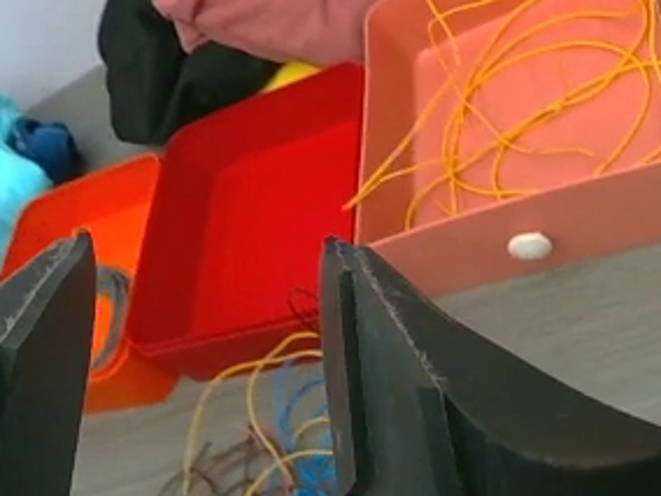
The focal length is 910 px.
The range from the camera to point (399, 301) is 4.7 in.
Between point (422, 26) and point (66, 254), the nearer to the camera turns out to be point (66, 254).
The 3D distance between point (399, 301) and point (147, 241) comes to 21.6 in.
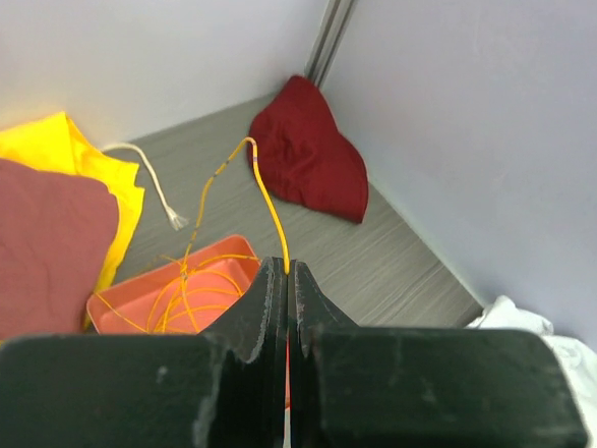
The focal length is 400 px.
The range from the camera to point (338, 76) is 26.8 in.
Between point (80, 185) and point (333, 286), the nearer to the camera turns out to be point (80, 185).
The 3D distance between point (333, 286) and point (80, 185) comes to 13.0 in.
